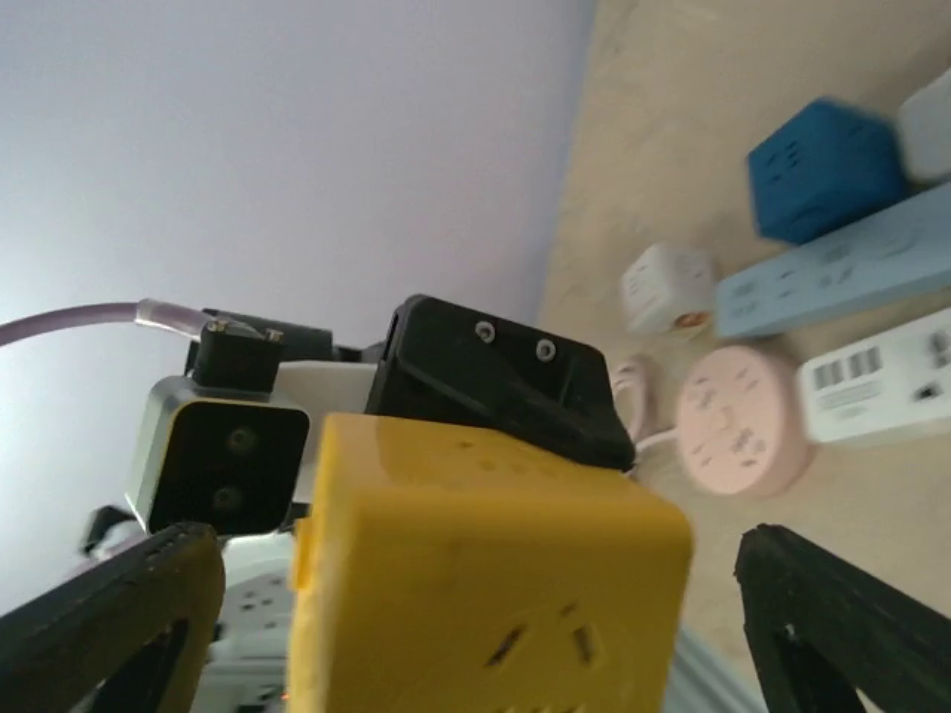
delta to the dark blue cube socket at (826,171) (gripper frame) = 183 mm right, then 24 mm up, then 250 mm forward
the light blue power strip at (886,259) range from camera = 301 mm
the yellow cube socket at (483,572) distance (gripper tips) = 10 mm
